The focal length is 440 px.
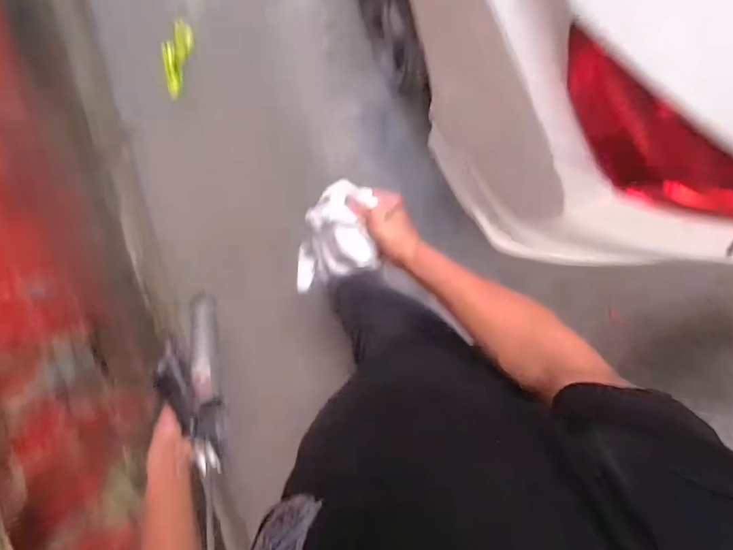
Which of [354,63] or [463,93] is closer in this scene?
[463,93]

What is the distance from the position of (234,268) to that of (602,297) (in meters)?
1.320

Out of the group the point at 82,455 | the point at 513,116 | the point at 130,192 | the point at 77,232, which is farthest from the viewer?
the point at 130,192

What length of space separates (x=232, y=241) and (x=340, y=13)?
874 mm

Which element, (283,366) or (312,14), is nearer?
(312,14)

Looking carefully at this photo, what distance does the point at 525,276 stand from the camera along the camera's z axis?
1.568 metres

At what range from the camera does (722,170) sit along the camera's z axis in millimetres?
577

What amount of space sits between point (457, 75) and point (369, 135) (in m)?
0.633

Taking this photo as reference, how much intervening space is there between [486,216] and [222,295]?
3.442 feet

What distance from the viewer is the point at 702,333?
147.1 cm

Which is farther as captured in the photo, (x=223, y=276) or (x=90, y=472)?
(x=223, y=276)

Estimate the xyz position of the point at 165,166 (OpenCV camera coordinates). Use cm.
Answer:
(-69.5, -37.4, 147.6)

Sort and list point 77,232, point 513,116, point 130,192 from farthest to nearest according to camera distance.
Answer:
point 130,192 > point 77,232 > point 513,116

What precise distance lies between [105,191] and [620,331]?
188.7 centimetres

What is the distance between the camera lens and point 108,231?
61.35 inches

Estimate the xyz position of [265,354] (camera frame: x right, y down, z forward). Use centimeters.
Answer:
(-40.3, 31.3, 170.6)

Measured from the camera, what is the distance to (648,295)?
146.8 cm

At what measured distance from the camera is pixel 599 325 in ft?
4.982

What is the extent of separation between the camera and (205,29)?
4.702ft

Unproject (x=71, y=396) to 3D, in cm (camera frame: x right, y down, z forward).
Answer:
(-85.9, 35.4, 123.2)

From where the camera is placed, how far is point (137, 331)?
1650 mm

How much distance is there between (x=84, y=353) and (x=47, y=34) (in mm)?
1193

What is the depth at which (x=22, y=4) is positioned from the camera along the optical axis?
4.825 feet
